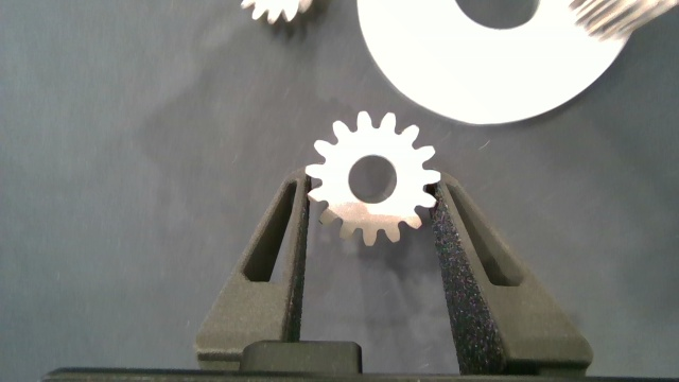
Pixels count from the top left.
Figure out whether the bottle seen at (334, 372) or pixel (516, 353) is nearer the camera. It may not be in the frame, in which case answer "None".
None
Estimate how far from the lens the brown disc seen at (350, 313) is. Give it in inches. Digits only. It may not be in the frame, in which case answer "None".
None
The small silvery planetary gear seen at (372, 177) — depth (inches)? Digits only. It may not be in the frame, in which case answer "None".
7.4
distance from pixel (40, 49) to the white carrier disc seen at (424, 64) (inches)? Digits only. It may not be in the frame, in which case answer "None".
8.5
